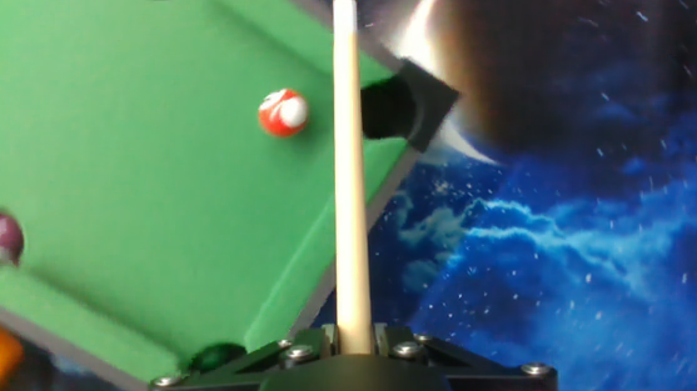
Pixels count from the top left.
Operator: Does the darker maroon ball at (0, 235) lie beyond 30 in of the camera? Answer yes or no.
Robot: no
Operator: Does the surface at (242, 126) lie beyond 7 in of the camera? Answer yes or no.
Robot: yes
Operator: Does the pale wooden cue stick at (349, 159) lie beyond 20 in of the camera? Answer yes or no.
Robot: no
Operator: Does the pool ball at (283, 113) lie beyond 30 in of the camera? Answer yes or no.
Robot: no
